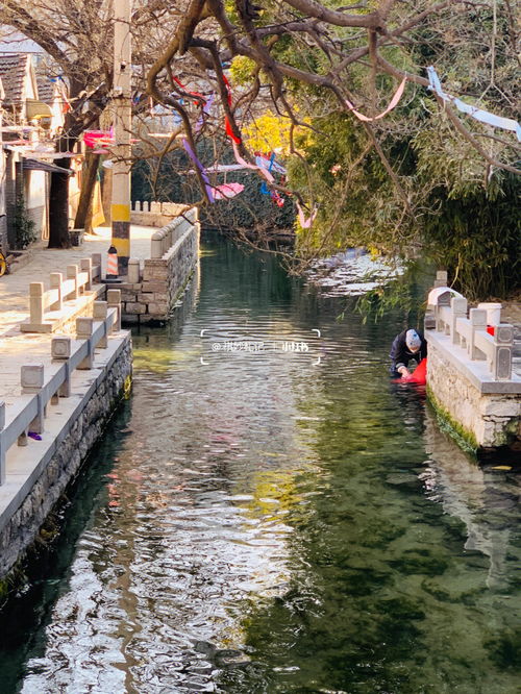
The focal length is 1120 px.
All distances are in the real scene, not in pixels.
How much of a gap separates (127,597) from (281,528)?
8.81 ft

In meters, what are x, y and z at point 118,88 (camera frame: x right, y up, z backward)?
(-3.19, 5.81, -25.06)

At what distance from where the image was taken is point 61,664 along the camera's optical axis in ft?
29.7

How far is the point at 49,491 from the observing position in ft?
40.1

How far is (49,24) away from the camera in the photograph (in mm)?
30234

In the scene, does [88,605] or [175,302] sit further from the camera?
[175,302]

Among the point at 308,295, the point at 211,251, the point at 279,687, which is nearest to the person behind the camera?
the point at 279,687

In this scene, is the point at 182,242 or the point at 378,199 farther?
the point at 182,242

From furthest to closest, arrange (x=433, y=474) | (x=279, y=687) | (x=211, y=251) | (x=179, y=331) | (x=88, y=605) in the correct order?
(x=211, y=251), (x=179, y=331), (x=433, y=474), (x=88, y=605), (x=279, y=687)

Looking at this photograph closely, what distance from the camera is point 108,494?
14.0 m

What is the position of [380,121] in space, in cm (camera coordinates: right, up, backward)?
(179, 336, -1666)

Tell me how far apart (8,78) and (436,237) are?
17.6 metres

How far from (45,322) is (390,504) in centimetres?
799

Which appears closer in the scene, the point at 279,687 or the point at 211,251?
the point at 279,687

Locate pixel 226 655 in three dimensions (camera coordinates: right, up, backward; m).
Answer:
(-0.28, -2.55, -9.23)

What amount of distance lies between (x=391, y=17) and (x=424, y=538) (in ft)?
33.6

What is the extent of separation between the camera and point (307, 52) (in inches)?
880

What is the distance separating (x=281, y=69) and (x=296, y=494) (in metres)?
6.35

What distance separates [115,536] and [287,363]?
36.0 feet

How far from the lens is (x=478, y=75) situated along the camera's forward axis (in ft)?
58.7

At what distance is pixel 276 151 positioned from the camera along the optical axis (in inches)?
1096

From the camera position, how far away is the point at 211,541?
40.1 feet

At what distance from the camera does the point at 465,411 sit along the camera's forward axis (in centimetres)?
1609
